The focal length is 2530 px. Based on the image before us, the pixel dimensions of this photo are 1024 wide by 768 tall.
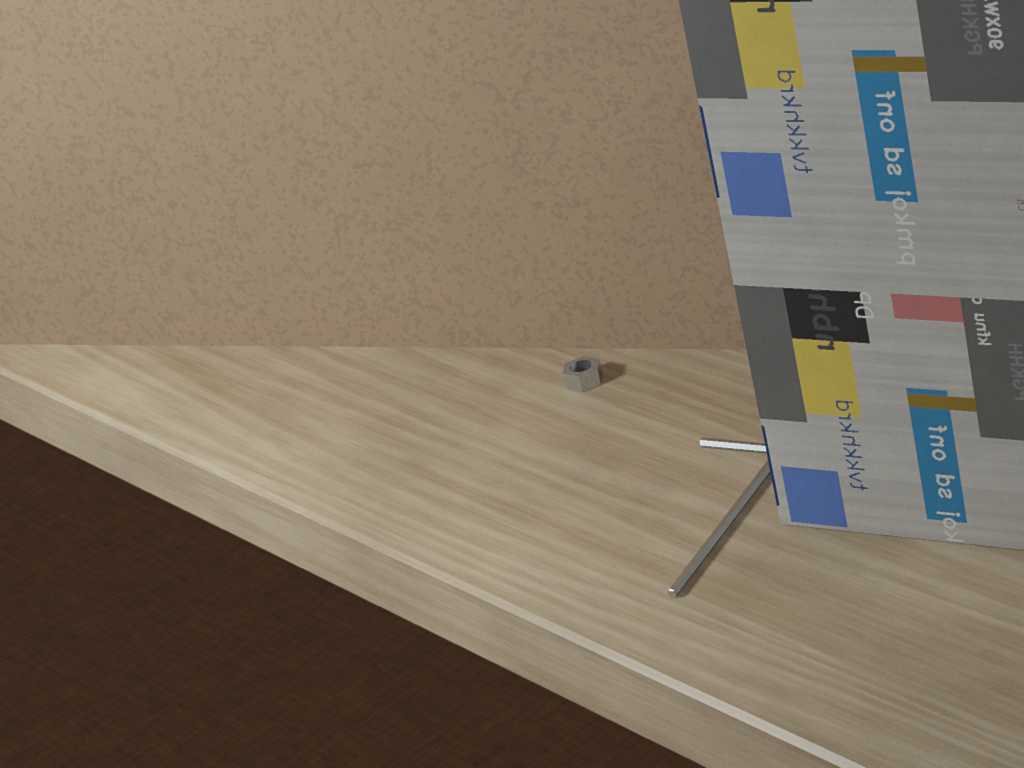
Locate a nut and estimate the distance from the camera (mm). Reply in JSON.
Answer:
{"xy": [582, 374], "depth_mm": 903}

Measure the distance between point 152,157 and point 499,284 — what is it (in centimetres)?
14.5

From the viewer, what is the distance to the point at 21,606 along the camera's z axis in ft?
8.60

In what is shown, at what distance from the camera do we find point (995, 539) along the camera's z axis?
763 millimetres

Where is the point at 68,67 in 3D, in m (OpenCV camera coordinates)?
(-0.168, -0.120, 0.958)

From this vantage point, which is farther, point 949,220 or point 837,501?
point 837,501

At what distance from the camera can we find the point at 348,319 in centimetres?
97.0

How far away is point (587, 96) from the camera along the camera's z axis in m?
0.88

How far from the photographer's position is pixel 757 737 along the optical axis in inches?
28.30

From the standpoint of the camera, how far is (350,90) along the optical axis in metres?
0.91

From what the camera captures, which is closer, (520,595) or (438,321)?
(520,595)

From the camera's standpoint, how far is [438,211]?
3.043 feet

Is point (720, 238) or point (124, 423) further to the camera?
point (124, 423)

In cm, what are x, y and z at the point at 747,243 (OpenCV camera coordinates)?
(7.0, -4.2, 75.0)

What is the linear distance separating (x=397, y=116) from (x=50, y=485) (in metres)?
2.00

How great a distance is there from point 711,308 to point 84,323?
273 millimetres

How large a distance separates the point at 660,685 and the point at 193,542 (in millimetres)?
1951

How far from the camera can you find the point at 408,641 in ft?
7.90
